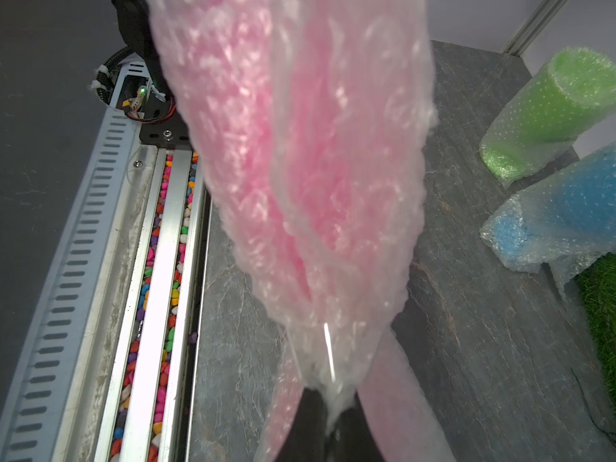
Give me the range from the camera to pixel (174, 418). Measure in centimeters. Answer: ~25.0 centimeters
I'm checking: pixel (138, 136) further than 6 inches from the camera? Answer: Yes
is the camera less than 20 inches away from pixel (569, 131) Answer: Yes
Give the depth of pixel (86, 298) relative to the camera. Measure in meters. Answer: ~0.277 meters
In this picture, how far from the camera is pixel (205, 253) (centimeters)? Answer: ~31.1 centimeters
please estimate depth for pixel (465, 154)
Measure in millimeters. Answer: ~444 millimeters
